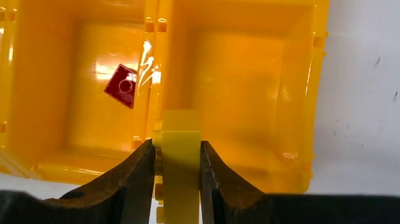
How far do the fingertips need to slide left or right to match up with the yellow brick near (181, 170)?
Answer:
right by 0.3 cm
